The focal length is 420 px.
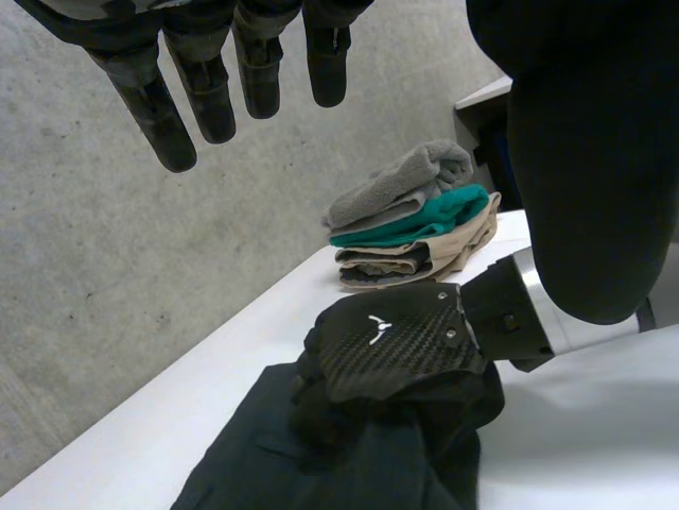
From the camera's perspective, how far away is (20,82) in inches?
22.77

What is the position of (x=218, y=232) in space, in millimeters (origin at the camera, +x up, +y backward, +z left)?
(51, -801, 236)

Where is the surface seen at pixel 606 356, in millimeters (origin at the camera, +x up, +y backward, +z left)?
(-82, -346, -223)

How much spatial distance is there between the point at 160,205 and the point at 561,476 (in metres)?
0.680

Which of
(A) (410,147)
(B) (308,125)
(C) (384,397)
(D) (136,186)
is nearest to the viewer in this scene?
(C) (384,397)

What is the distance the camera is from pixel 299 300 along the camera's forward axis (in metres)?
0.741

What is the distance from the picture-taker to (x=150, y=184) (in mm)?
705

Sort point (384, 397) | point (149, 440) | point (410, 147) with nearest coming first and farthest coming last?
point (384, 397) → point (149, 440) → point (410, 147)

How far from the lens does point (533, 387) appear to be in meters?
0.346

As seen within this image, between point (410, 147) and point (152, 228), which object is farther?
point (410, 147)

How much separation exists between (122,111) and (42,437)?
50.3 cm

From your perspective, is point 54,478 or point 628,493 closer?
point 628,493

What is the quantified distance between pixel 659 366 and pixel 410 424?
0.220 metres

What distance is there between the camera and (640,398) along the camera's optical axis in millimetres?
298

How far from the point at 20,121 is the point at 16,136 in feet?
0.074

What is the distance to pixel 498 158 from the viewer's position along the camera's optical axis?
187.8cm

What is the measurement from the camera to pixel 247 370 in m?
0.566

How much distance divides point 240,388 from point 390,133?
0.996 metres

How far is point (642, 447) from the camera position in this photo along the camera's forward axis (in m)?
0.265

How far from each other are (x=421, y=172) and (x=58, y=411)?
0.600 m

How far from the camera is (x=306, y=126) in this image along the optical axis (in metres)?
1.010

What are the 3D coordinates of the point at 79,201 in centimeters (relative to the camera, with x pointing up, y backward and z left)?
(8.6, -62.0, 39.3)

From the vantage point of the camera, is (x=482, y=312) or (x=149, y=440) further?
(x=149, y=440)
